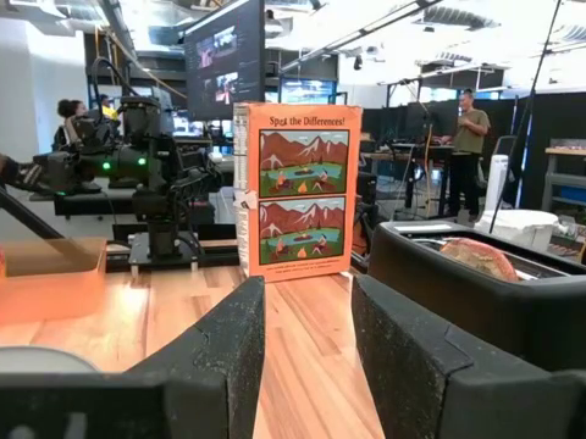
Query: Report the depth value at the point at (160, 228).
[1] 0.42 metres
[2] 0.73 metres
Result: [2]
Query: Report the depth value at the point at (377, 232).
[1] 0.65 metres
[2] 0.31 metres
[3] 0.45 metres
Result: [3]
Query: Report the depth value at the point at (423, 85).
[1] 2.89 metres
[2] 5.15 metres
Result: [2]
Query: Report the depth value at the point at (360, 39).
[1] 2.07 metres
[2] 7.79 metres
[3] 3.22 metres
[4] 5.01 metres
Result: [4]
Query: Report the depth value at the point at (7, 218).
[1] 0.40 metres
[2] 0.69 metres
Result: [2]
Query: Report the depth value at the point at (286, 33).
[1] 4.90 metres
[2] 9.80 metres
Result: [1]
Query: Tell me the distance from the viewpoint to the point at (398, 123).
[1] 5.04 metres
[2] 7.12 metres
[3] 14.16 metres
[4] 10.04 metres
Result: [1]
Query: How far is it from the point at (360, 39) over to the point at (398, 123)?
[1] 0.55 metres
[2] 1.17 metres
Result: [2]
